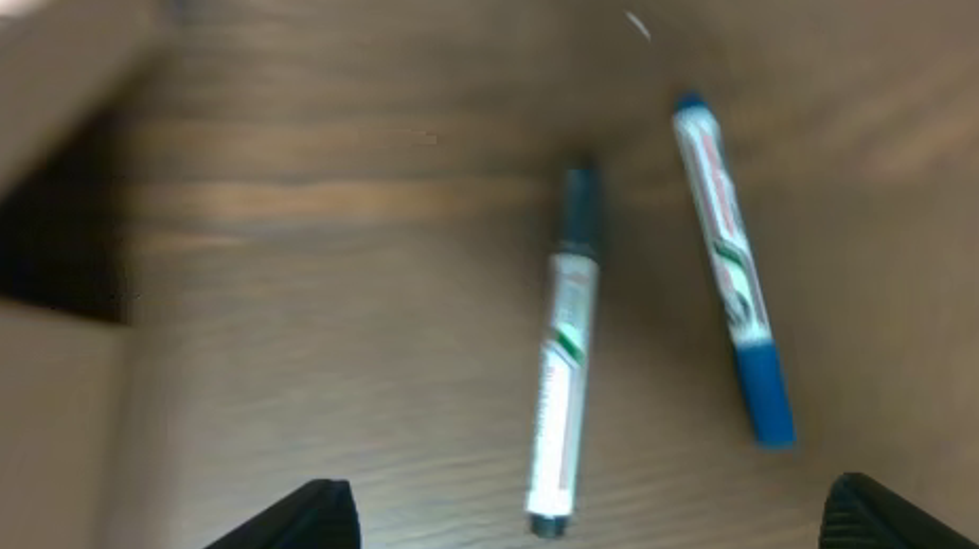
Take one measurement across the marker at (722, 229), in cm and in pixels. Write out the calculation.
Actual size ≈ 14.3 cm
Edges: (688, 94), (778, 445)
Size in pixels = √((778 − 688)² + (445 − 94)²) = 362 px
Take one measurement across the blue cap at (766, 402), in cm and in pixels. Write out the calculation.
Actual size ≈ 3.9 cm
Edges: (753, 347), (777, 448)
Size in pixels = √((777 − 753)² + (448 − 347)²) = 104 px
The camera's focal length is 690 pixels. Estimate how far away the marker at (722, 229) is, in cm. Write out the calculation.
Depth = focal length × actual size / size in pixels = 690 × 14.3 / 362 = 27.3 cm
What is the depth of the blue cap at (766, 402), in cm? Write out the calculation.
Depth = focal length × actual size / size in pixels = 690 × 3.9 / 104 = 25.9 cm
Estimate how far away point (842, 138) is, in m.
0.296
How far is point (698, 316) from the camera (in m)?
0.273
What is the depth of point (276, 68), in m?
0.266
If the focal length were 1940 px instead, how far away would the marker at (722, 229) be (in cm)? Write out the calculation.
Depth = focal length × actual size / size in pixels = 1940 × 14.3 / 362 = 76.6 cm
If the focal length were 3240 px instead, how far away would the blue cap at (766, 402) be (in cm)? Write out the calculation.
Depth = focal length × actual size / size in pixels = 3240 × 3.9 / 104 = 121.5 cm
